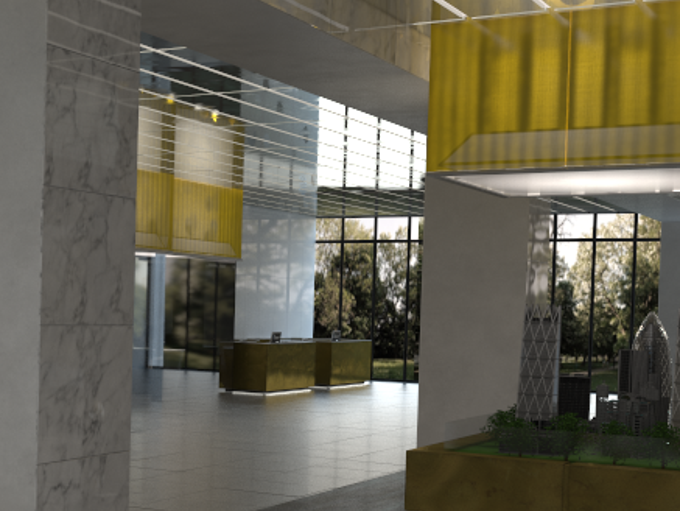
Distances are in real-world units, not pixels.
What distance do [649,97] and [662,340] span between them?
208 inches

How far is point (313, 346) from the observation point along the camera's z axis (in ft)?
140

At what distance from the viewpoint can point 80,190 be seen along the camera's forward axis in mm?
9816

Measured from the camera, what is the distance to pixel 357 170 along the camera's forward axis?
111 ft

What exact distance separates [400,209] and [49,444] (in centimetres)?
3748

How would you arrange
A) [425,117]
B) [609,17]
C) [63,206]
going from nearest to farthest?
[63,206] < [609,17] < [425,117]

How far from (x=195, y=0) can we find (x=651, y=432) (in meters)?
7.85

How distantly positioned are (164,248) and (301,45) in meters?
19.7

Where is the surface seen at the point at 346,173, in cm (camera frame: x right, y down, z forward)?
(7, -201, 3447)

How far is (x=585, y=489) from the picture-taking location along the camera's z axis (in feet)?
53.1

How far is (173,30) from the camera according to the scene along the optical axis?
549 inches

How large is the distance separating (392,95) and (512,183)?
2010mm

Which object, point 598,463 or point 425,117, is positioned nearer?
point 598,463

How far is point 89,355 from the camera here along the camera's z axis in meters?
9.93

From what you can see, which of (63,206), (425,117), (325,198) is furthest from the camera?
(325,198)

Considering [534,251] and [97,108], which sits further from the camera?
[534,251]

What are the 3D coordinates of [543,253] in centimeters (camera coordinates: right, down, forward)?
(312, 0, 2318)

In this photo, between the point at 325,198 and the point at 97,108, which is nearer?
the point at 97,108

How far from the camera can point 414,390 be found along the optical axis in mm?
44764

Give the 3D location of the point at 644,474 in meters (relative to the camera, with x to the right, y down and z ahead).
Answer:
(3.22, 2.44, 16.00)

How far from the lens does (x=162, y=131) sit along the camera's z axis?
1028 inches

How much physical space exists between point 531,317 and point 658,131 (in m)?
3.87

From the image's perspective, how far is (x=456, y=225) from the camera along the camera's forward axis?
22.6 metres
